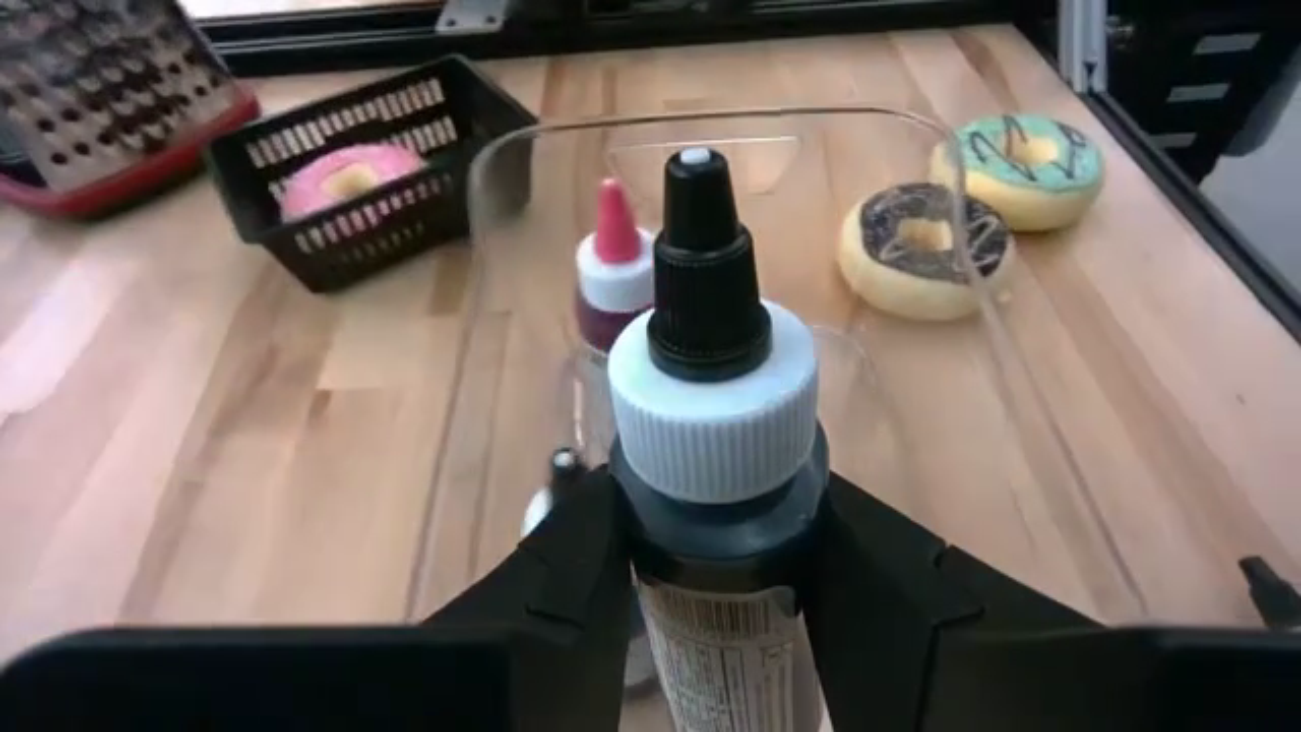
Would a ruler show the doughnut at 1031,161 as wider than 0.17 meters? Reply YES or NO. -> NO
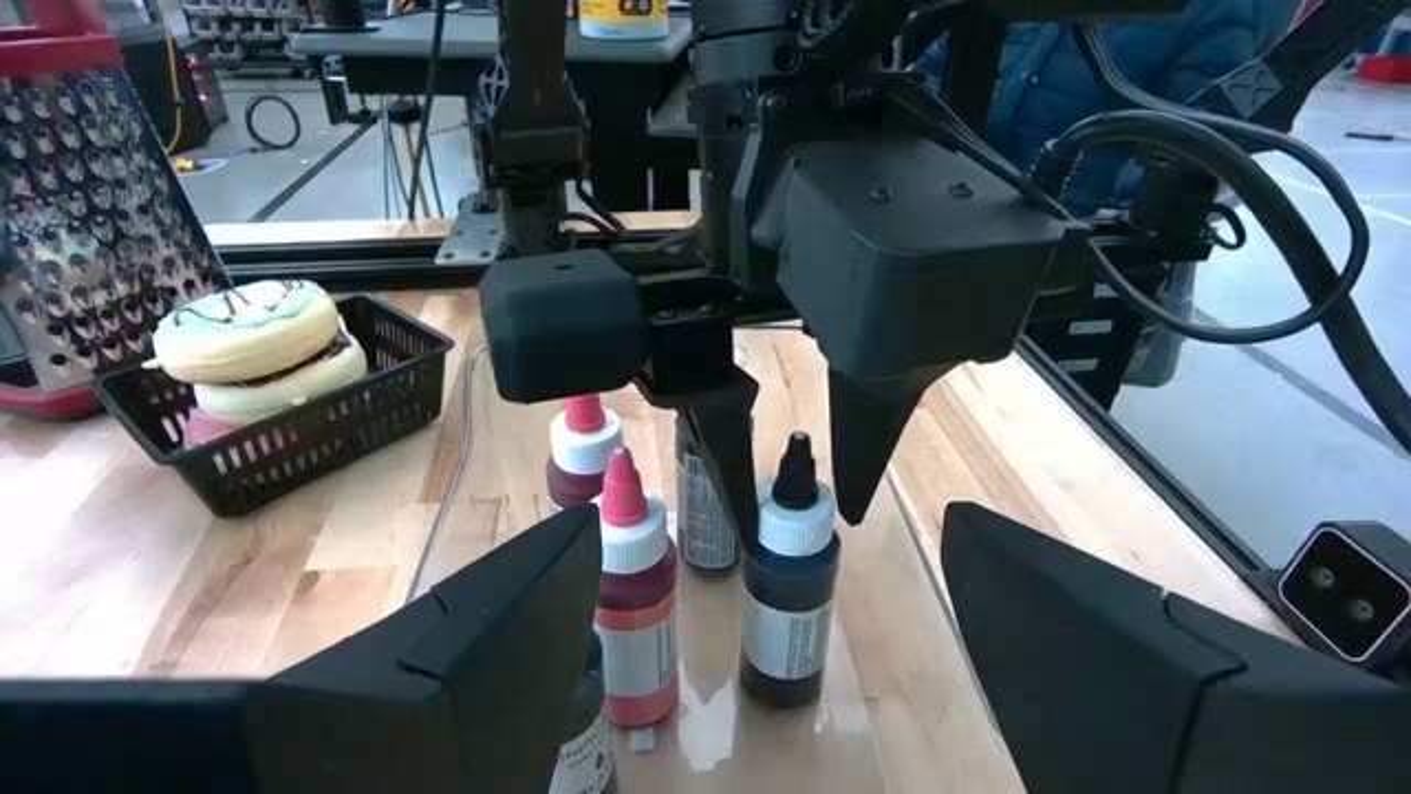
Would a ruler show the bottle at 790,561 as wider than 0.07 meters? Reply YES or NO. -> NO
